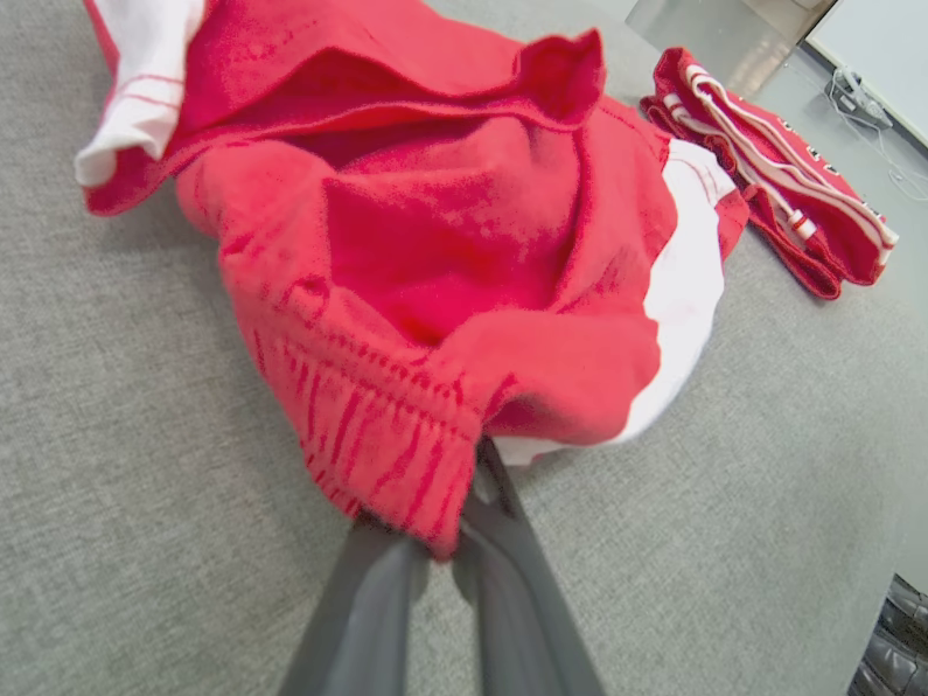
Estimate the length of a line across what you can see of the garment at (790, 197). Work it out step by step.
Physical span ≈ 18.5 cm
Opposite edges: (659, 63), (873, 283)
Span in the image = √((873 − 659)² + (283 − 63)²) = 307 px
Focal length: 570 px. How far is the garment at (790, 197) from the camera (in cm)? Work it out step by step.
Distance = focal length × physical span ÷ span in the image = 570 × 18.5 ÷ 307 = 34.3 cm
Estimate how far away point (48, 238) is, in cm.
14.3
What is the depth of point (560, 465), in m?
0.183
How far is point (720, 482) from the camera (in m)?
0.223
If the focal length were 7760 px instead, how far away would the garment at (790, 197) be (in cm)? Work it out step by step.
Distance = focal length × physical span ÷ span in the image = 7760 × 18.5 ÷ 307 = 467.6 cm
